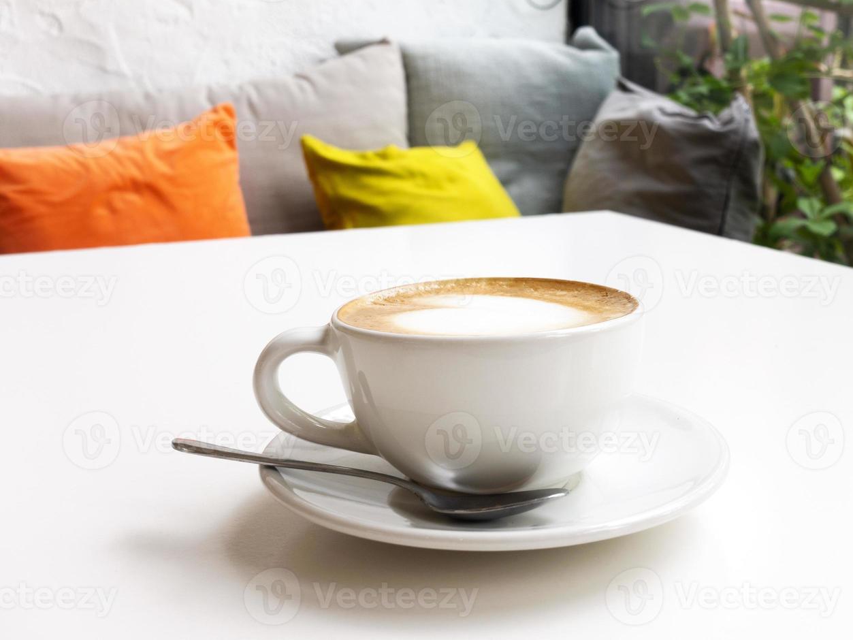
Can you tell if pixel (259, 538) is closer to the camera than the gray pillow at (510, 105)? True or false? True
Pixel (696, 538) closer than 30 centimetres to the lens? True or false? False
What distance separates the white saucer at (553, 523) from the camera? 52.2 centimetres
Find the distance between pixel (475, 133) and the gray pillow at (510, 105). 7.9 centimetres
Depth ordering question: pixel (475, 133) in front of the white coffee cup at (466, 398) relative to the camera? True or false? False
